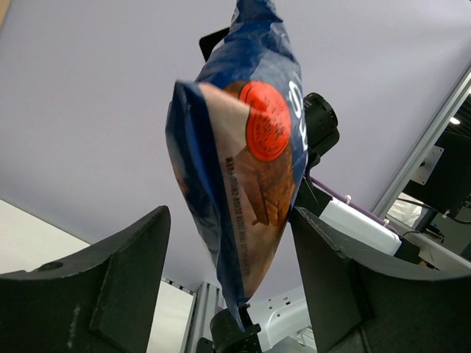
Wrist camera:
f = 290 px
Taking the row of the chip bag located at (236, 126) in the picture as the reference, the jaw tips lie below it.
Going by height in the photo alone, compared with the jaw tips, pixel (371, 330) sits lower.
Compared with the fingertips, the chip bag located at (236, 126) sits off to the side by 0.2cm right.
